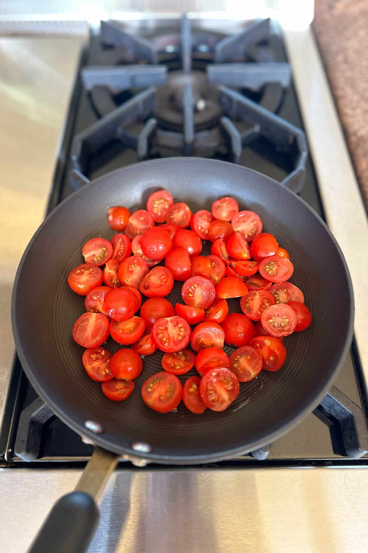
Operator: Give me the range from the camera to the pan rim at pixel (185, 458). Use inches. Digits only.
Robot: 14.1
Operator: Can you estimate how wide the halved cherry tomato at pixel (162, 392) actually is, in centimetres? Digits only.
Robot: 3.2
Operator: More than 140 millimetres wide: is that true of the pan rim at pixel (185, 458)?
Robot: yes
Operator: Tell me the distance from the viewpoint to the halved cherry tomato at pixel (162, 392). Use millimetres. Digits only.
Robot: 416
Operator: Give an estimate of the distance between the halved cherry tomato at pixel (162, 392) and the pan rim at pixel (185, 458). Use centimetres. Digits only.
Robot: 6.9
